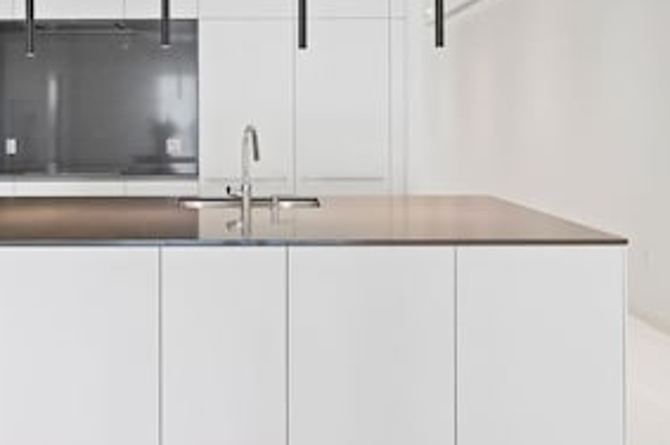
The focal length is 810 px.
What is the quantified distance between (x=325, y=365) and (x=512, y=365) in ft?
2.11

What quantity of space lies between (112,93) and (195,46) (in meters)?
0.74

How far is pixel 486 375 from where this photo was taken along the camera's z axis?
9.64 feet

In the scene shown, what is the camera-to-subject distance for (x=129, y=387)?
9.23 feet

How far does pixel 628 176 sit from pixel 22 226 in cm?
394

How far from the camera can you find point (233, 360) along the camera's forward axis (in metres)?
2.85

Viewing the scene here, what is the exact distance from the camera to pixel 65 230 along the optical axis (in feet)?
9.43

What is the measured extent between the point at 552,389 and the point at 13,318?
1.87 m

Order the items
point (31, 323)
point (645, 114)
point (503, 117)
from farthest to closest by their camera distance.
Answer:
point (503, 117), point (645, 114), point (31, 323)

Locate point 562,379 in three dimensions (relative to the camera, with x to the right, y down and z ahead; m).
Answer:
(0.77, 0.52, 2.96)

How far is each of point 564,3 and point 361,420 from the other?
4400 millimetres

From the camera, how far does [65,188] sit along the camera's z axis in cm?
572

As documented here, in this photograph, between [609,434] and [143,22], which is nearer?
[609,434]

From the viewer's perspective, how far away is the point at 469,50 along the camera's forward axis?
29.3 feet

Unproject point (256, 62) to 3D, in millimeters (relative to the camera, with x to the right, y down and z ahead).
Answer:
(-558, -1137, 5603)

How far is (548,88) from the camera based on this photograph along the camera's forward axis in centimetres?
674

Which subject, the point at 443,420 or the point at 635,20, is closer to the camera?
the point at 443,420

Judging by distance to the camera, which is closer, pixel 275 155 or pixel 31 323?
pixel 31 323

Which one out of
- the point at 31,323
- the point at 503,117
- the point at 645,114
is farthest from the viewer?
the point at 503,117

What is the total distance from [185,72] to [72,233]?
3.43 m

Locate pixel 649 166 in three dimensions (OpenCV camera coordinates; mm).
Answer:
(1914, -362, 5138)

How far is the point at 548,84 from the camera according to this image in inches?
265

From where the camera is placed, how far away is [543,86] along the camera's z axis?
6.84 meters
